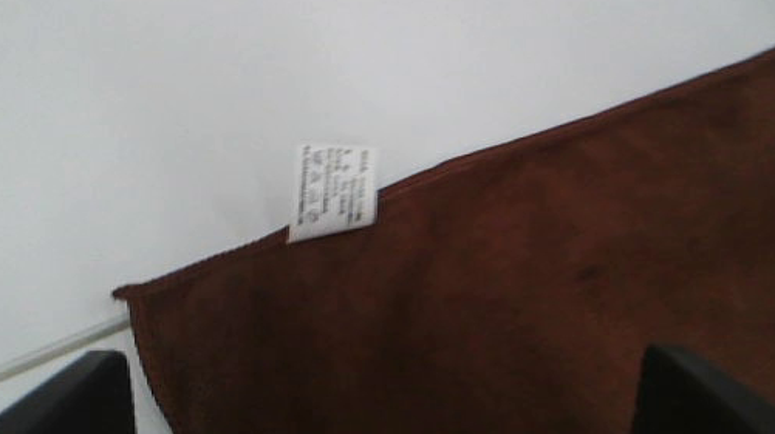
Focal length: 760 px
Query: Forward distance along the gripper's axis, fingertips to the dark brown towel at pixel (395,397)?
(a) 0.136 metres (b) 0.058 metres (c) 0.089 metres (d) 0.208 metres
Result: (c)
